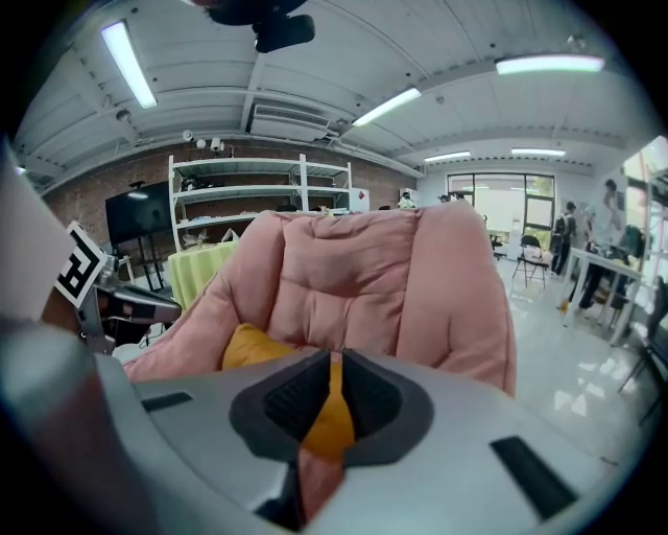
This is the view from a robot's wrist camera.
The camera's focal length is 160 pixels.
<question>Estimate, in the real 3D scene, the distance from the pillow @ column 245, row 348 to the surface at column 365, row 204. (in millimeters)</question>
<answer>3374 mm.</answer>
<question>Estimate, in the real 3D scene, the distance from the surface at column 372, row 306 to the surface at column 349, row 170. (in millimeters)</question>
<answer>3107 mm.</answer>
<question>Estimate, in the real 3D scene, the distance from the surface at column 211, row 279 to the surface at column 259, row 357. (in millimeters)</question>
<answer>275 mm.</answer>
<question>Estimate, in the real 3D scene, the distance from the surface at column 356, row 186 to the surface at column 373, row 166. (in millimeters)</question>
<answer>890 mm.</answer>
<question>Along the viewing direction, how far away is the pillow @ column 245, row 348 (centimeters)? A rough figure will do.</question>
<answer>28 cm.</answer>
